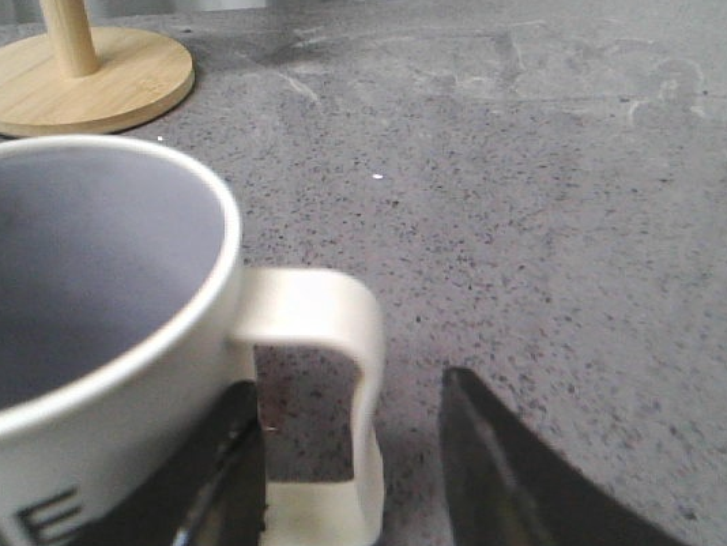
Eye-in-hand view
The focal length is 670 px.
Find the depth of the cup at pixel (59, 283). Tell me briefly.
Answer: 154 mm from the camera.
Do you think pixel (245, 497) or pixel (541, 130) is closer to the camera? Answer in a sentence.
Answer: Pixel (245, 497) is closer.
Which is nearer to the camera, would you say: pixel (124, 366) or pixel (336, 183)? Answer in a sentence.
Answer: The nearer one is pixel (124, 366).
